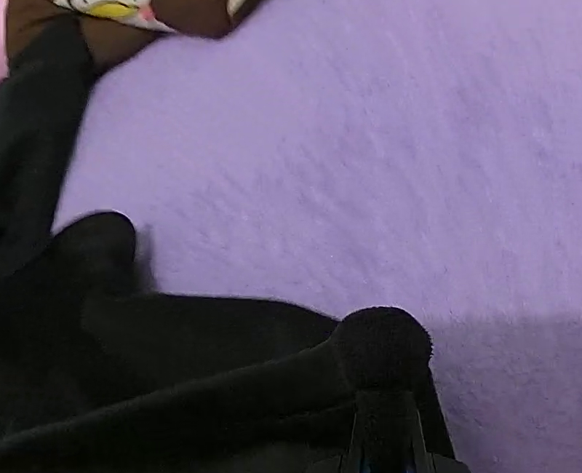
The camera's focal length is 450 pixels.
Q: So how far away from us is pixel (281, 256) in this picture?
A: 24.4 cm
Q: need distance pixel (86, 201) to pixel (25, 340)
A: 16.8 cm
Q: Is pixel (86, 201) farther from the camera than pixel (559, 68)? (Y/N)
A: Y
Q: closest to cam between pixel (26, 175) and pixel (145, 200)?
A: pixel (145, 200)
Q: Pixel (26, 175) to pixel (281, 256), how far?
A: 32.0 cm
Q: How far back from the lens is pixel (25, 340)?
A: 25.4 cm
